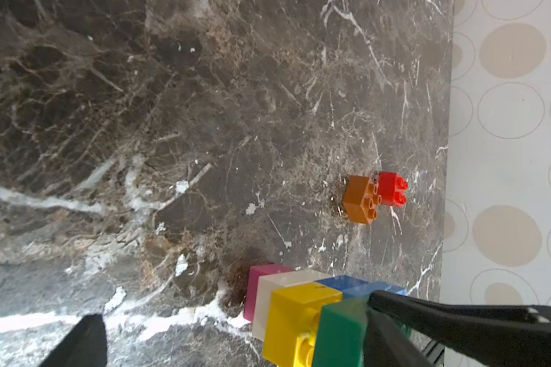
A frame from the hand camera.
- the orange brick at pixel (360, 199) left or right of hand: right
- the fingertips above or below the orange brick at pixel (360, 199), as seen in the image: below
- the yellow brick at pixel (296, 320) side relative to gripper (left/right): right
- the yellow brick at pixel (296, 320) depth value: 17.7 cm
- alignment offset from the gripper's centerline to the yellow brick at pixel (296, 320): right 3.1 cm; down 7.0 cm
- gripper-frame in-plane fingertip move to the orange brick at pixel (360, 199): right 11.8 cm; down 11.6 cm
